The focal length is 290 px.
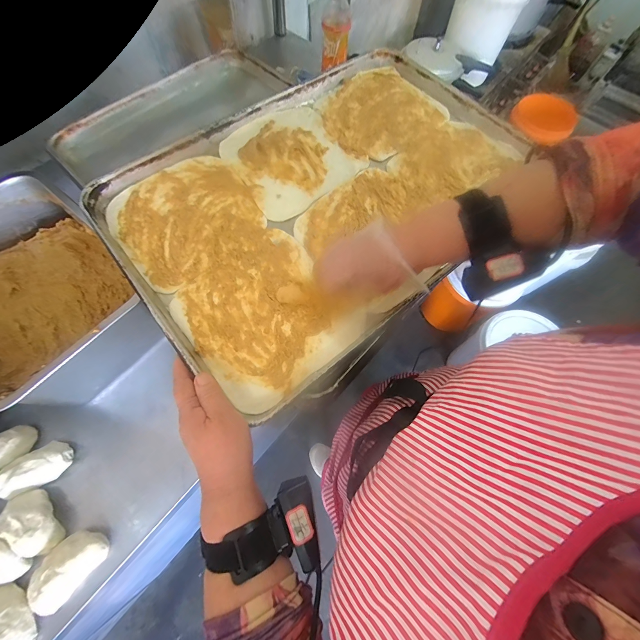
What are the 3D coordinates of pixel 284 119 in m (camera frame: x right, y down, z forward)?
(-0.058, -0.334, 0.487)

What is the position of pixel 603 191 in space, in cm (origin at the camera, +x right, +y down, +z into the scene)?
(21.8, -9.9, 22.6)

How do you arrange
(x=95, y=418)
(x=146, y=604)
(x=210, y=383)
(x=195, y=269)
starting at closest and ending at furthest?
1. (x=210, y=383)
2. (x=195, y=269)
3. (x=95, y=418)
4. (x=146, y=604)

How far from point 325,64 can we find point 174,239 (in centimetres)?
68.9

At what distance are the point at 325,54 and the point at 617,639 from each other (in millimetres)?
1009

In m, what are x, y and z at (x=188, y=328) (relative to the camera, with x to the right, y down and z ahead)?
(-0.157, 0.010, 0.351)

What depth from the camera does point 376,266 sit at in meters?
0.290

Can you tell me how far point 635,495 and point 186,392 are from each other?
31.6cm

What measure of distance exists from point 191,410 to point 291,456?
0.984m

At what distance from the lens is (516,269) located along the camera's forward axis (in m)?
0.267

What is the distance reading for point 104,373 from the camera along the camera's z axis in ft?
1.617

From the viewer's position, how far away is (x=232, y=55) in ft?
1.900

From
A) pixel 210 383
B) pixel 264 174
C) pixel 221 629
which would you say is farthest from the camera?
pixel 264 174

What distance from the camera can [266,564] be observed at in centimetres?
24.2

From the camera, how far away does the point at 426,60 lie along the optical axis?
1.281m

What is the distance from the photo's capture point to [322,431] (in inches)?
48.19

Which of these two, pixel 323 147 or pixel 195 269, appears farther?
pixel 323 147

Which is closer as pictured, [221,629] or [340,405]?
[221,629]

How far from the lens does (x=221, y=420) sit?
270 mm

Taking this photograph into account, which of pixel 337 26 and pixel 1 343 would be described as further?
pixel 337 26

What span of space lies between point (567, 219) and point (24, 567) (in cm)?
75.8

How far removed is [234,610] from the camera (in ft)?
0.722

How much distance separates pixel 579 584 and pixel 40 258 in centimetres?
74.4
